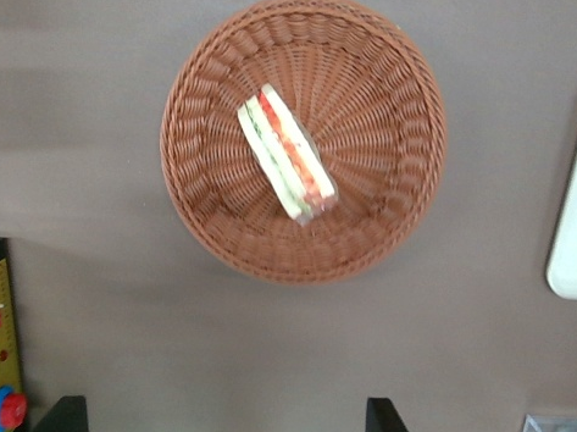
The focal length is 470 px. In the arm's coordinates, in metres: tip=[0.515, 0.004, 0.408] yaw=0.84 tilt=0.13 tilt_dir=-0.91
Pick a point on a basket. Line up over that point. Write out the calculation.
Basket: at (355, 81)
Where the gripper would land: (260, 198)
Offset right in the image: about 0.104 m
Offset up in the image: about 0.127 m
Image right, in the arm's axes = (cos(yaw), sin(yaw)) = (cos(0.84), sin(0.84)) = (0.667, 0.745)
Image up, in the arm's axes = (-sin(yaw), cos(yaw)) = (-0.745, 0.667)
Move = offset right * image right + offset up * image up = 0.104 * (0.667, 0.745) + 0.127 * (-0.745, 0.667) = (-0.025, 0.162) m
Goal = tip + move = (0.515, 0.004) + (-0.025, 0.162) = (0.490, 0.166) m
Length of the move = sqrt((-0.025)^2 + 0.162^2) = 0.164 m
Lined up before the move (within 0.02 m)? 0.164 >= 0.02, so no
